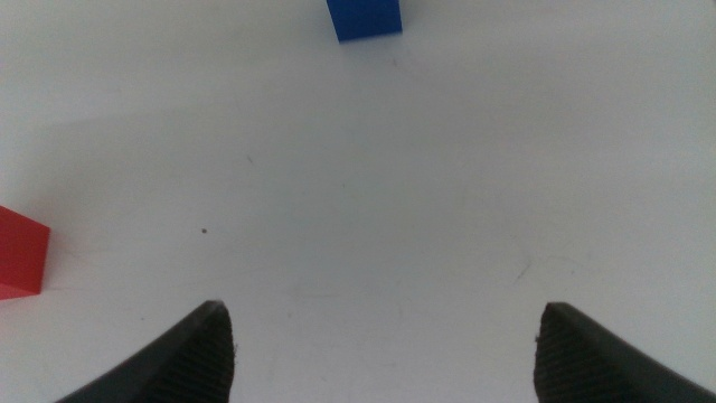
[request] Q: lateral offset of the red cube at (24, 233) from the end effector's fingertips.
A. left 0.24 m
B. right 0.24 m
[reply] A
[request] Would the jaws have to travel up or down in the wrist-cam image to be aimed directly at the blue cube at (366, 18)?
A. up
B. down
[reply] A
[request] Question for the scene: gripper goes 0.097 m ahead in its facing direction — is the red cube at (24, 233) still beyond it?
A. No
B. Yes
[reply] B
[request] How far should I advance the hand so its fingertips are level with the blue cube at (366, 18)?
A. 0.66 m
B. 0.31 m
[reply] B
